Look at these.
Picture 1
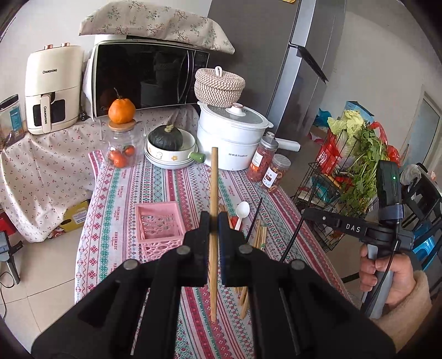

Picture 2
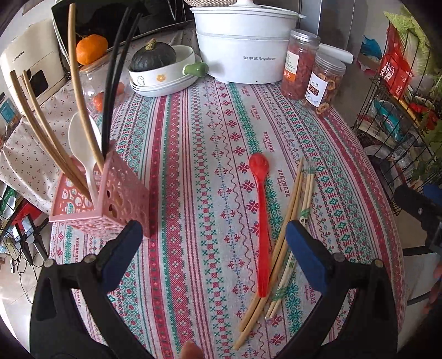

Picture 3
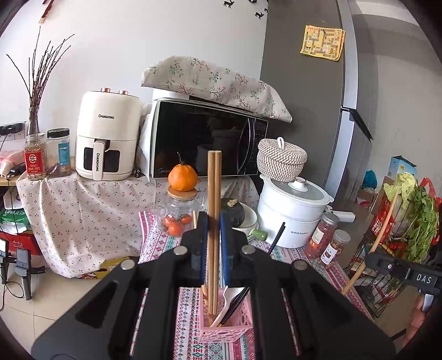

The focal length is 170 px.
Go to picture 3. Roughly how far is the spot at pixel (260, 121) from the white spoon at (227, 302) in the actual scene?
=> Around 613 millimetres, point to point.
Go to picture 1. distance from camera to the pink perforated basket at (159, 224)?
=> That's 307 millimetres.
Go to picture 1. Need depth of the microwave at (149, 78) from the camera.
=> Estimated at 487 millimetres.
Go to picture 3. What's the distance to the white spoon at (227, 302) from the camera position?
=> Close to 199 millimetres.
